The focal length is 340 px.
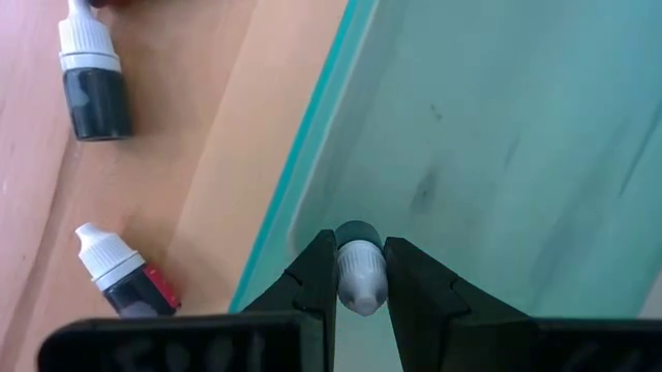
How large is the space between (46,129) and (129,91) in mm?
36

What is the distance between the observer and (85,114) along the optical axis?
4.51 inches

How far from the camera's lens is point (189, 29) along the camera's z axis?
0.13 m

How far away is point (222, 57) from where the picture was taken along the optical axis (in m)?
0.13

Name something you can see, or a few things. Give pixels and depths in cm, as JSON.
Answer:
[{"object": "tiny pale-capped food coloring bottle", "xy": [359, 274], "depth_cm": 8.9}]

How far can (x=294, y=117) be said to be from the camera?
135mm

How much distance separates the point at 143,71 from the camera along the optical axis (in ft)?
0.42

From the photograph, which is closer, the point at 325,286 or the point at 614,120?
the point at 325,286

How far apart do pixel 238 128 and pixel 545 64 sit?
0.13 meters

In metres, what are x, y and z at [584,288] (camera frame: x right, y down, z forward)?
(0.116, 0.046, 0.154)

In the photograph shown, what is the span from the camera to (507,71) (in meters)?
0.14

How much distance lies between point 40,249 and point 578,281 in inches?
9.23

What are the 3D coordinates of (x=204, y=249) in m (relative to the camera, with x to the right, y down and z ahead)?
(-0.054, 0.025, 0.140)

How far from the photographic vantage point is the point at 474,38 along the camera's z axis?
135mm

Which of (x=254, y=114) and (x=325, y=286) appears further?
(x=254, y=114)

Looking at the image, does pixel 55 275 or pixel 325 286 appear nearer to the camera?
pixel 325 286

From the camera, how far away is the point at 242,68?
5.16 inches

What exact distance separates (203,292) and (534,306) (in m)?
0.15
